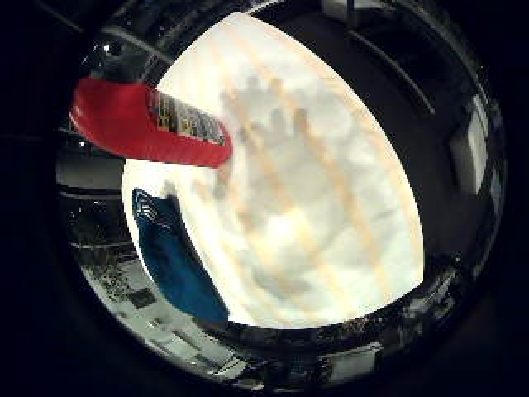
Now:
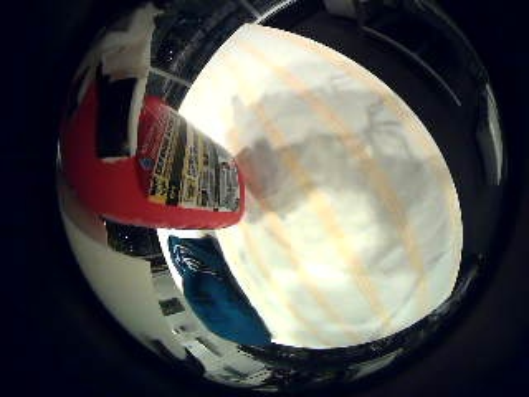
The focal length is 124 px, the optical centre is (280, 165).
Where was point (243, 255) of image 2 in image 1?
[197, 207]
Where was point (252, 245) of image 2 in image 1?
[204, 195]
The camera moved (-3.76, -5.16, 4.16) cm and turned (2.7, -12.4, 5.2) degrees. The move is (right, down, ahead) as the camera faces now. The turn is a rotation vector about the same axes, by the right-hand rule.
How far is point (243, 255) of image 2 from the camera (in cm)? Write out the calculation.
Match in image 1: (197, 207)
Lens distortion: too large to triangulate
Estimated depth ≈ 17.3 cm
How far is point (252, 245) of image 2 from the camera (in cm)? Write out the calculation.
Match in image 1: (204, 195)
Lens distortion: too large to triangulate
Estimated depth ≈ 16.6 cm
